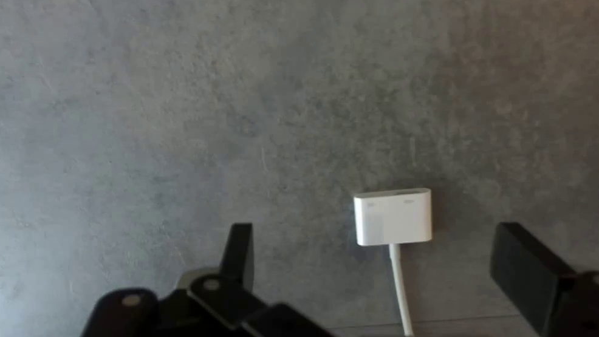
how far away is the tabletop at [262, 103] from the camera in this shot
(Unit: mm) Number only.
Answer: 222
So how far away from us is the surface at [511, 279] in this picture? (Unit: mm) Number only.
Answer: 148
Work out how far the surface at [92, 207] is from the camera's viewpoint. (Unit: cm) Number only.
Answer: 24.3
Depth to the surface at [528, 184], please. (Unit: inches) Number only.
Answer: 8.9
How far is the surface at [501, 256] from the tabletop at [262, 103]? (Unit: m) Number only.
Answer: 0.128
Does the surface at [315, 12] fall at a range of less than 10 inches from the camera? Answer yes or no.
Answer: yes
